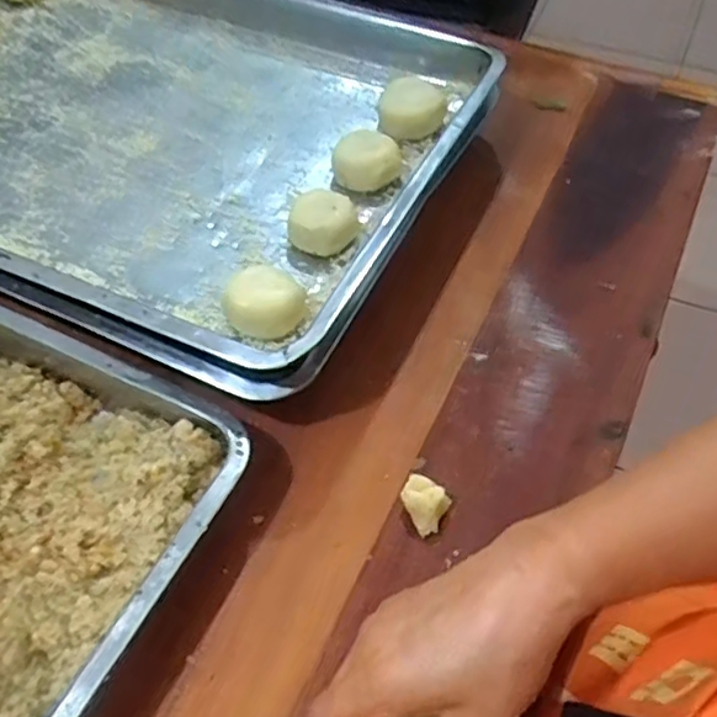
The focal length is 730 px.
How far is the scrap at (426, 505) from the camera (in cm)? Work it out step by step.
Edge pixels: (443, 487), (418, 536)
Actual size: about 3.4 cm
Apparent size = sqrt((443 - 418)^2 + (536 - 487)^2) = 55 px
Depth = focal length * actual size / apparent size = 730 * 3.4 / 55 = 45.1 cm
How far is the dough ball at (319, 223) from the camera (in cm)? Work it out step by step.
Edge pixels: (287, 223), (359, 223)
Actual size: about 5.4 cm
Apparent size = 359 - 287 = 72 px
Depth = focal length * actual size / apparent size = 730 * 5.4 / 72 = 54.8 cm
